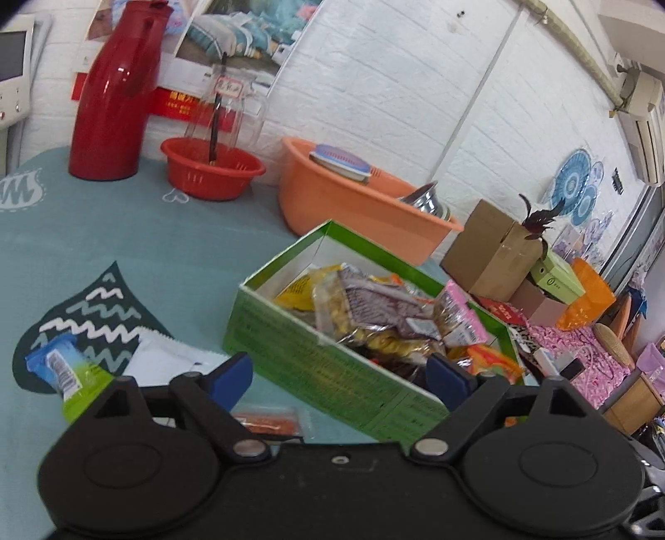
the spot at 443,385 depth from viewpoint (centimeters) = 11.8
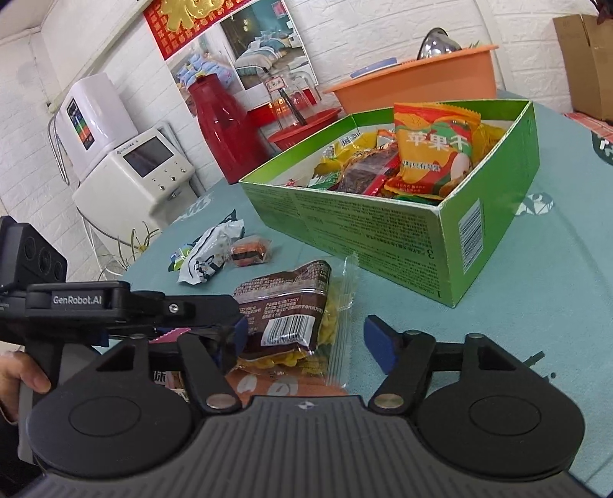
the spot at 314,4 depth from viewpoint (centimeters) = 49.5
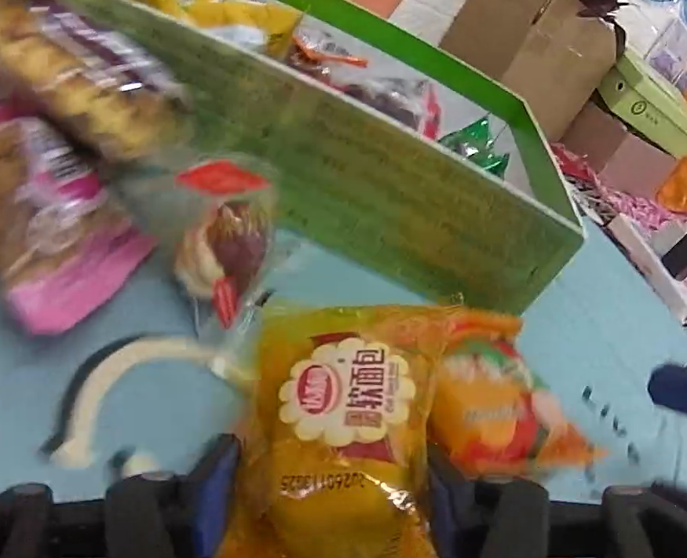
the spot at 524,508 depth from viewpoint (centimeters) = 8.6
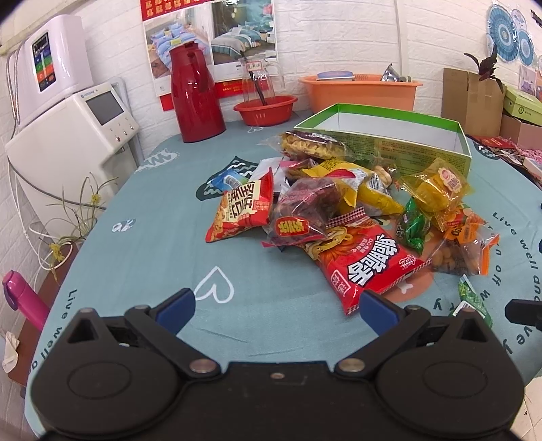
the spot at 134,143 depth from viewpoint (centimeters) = 73.4
